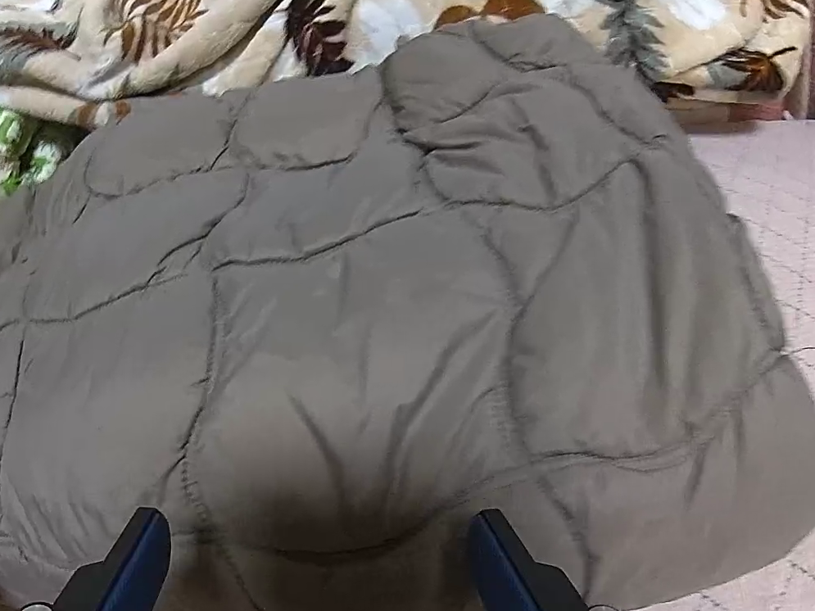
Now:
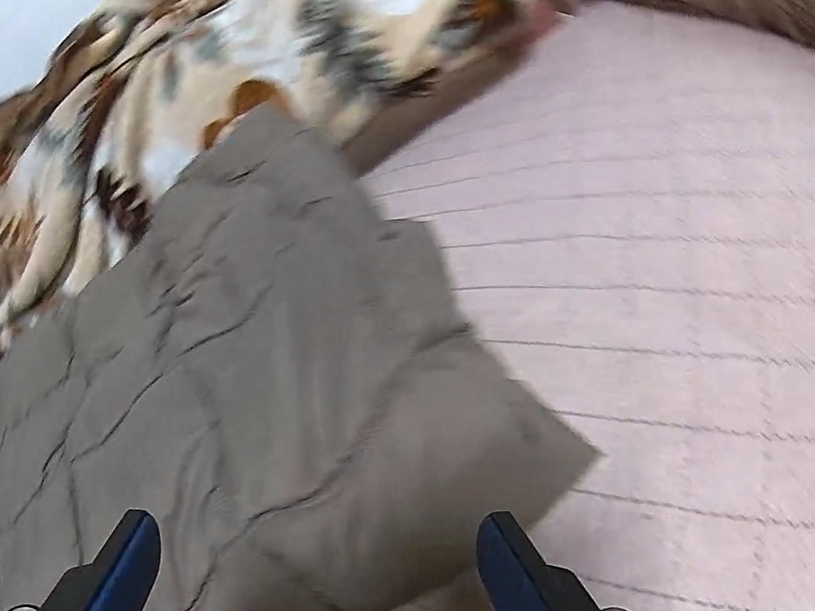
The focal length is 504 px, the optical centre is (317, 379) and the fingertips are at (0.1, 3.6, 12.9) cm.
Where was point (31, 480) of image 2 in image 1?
[132, 270]
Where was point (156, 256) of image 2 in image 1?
[387, 91]
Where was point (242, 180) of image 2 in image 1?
[532, 69]
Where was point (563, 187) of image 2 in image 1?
[789, 261]
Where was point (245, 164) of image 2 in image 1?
[538, 55]
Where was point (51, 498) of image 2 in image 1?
[168, 298]
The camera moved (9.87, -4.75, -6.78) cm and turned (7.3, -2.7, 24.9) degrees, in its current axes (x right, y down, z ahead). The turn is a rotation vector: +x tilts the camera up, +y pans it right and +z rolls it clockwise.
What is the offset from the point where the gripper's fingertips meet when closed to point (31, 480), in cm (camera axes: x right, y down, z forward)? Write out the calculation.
Match in image 1: (132, 270)
Lens distortion: too large to triangulate
Depth ≈ 26.3 cm
Right of the camera ≈ -17.2 cm
Down from the camera ≈ 6.1 cm
From the fingertips = (right, down, depth) - fingertips = (-17.2, 6.1, 26.3) - (0.1, 3.6, 12.9) = (-17.3, 2.5, 13.4) cm
Is that point where the fingertips would close? no
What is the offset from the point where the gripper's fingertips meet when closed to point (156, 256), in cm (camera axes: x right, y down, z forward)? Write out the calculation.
Match in image 1: (387, 91)
Lens distortion: large, but it mostly cancels out here
Corrected for the turn = (387, 91) rotated by (-7.3, 2.7, -24.9) degrees = (298, 161)
Disparity in x = 298 - 156 = 142 px
Pixels from centre = 298 - 317 = -19 px
Depth = (focal length · move right - pixels from centre · move ahead) / disparity = (504 · 9.87 - (-19) · (-6.78)) / 142 = (4974.48 - 128.82) / 142 = 4845.66 / 142 = 34.1 cm
Right of the camera ≈ -11.6 cm
Down from the camera ≈ -8.8 cm
From the fingertips = (right, down, depth) - fingertips = (-11.6, -8.8, 34.1) - (0.1, 3.6, 12.9) = (-11.7, -12.4, 21.2) cm
Is that point where the fingertips would close? no
